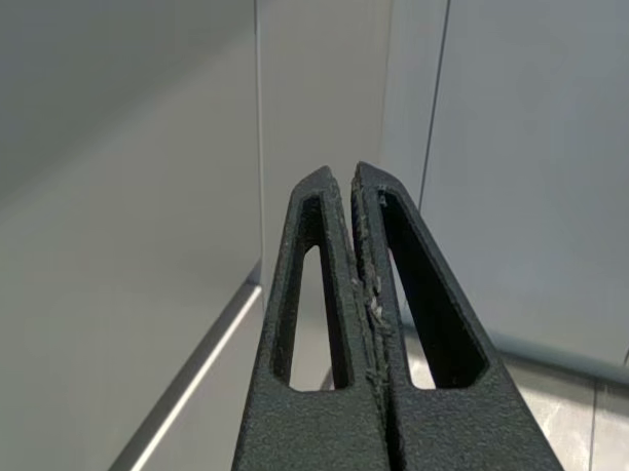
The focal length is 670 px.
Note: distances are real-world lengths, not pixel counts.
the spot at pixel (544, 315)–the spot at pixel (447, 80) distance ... 38.1 centimetres.
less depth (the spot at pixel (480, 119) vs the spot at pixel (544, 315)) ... The spot at pixel (480, 119).
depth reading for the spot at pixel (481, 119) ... 82.3 centimetres.
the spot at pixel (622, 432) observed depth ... 99.3 centimetres.
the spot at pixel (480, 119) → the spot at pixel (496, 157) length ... 5.6 centimetres.
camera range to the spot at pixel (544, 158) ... 82.6 centimetres.
